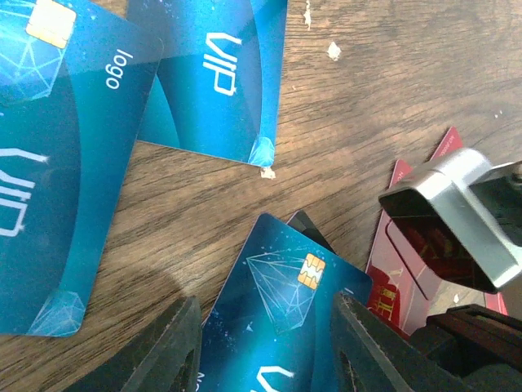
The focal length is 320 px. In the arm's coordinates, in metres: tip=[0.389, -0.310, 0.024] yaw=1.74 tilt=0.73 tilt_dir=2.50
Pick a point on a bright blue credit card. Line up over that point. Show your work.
Bright blue credit card: pixel (281, 282)
Spot straight below the gripper: (248, 306)
Error right in the picture ≈ 0.013 m
Error up in the picture ≈ 0.006 m
Picture right, in the arm's axes = (cos(yaw), sin(yaw)) = (cos(1.74), sin(1.74)) = (-0.168, 0.986)
Picture up, in the arm's axes = (-sin(yaw), cos(yaw)) = (-0.986, -0.168)
Move = error right × picture right + error up × picture up = 0.013 × (-0.168, 0.986) + 0.006 × (-0.986, -0.168) = (-0.008, 0.012) m
New position = tip + move = (0.389, -0.310) + (-0.008, 0.012) = (0.381, -0.298) m
Distance to move = √((-0.008)² + 0.012²) = 0.014 m
Lined up already (within 0.02 m)? 0.014 < 0.02, so yes
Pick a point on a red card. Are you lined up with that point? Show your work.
Red card: pixel (399, 278)
Spot straight below the gripper: (248, 306)
Error right in the picture ≈ 0.085 m
Error up in the picture ≈ -0.001 m
Picture right, in the arm's axes = (cos(yaw), sin(yaw)) = (cos(1.74), sin(1.74)) = (-0.168, 0.986)
Picture up, in the arm's axes = (-sin(yaw), cos(yaw)) = (-0.986, -0.168)
Move = error right × picture right + error up × picture up = 0.085 × (-0.168, 0.986) + (-0.001) × (-0.986, -0.168) = (-0.013, 0.084) m
New position = tip + move = (0.389, -0.310) + (-0.013, 0.084) = (0.376, -0.226) m
Distance to move = √((-0.013)² + 0.084²) = 0.085 m
Lined up (within 0.02 m)? 0.085 ≥ 0.02, so no
